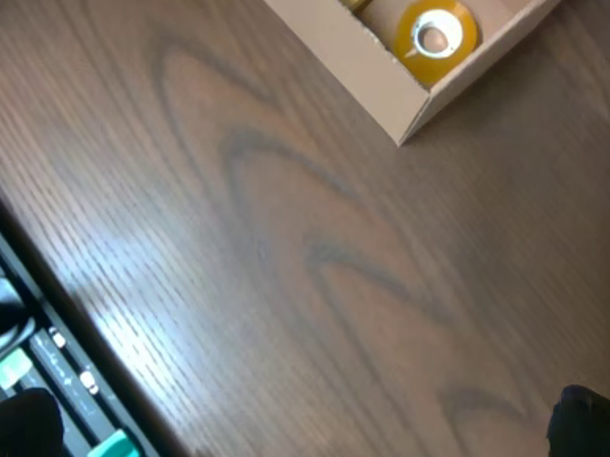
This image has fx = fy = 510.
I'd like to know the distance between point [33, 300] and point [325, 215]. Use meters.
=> 0.208 m
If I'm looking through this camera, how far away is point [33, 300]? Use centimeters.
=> 34.3 cm
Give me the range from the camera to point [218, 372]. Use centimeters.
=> 35.3 cm
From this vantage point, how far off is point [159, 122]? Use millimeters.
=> 372 mm
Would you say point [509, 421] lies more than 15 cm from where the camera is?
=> Yes
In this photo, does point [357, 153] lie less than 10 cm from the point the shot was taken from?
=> No
